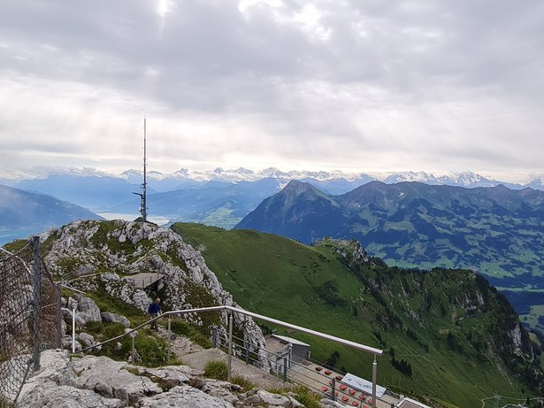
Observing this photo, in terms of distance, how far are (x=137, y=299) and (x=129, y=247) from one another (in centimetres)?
1707

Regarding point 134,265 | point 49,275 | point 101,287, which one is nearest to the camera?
point 49,275

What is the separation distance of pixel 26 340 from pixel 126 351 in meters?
10.1

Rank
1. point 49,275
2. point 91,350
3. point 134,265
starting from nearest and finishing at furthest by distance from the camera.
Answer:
point 49,275, point 91,350, point 134,265

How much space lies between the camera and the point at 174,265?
48539mm

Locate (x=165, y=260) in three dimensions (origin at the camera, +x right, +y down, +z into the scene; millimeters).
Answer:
(-12150, 6609, 48439)

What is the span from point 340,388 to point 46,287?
360 inches

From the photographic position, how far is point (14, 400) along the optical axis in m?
9.00

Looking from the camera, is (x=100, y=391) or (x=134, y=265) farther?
(x=134, y=265)

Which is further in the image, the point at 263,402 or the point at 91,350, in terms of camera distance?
the point at 91,350

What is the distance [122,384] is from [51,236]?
59.5m

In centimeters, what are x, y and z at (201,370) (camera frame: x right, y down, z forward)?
(-205, 496, 1222)

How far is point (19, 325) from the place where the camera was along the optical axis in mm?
9986

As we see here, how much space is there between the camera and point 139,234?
54328 millimetres

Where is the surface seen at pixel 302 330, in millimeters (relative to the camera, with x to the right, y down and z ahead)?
(814, 3289, 10339)

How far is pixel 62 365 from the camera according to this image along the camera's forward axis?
1088cm

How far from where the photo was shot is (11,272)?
929 cm

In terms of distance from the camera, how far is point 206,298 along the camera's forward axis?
45.6 m

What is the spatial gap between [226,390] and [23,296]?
17.6ft

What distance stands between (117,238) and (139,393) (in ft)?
157

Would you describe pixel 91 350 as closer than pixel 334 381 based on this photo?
No

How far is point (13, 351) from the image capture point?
9.98m

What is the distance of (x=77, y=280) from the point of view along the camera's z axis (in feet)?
121
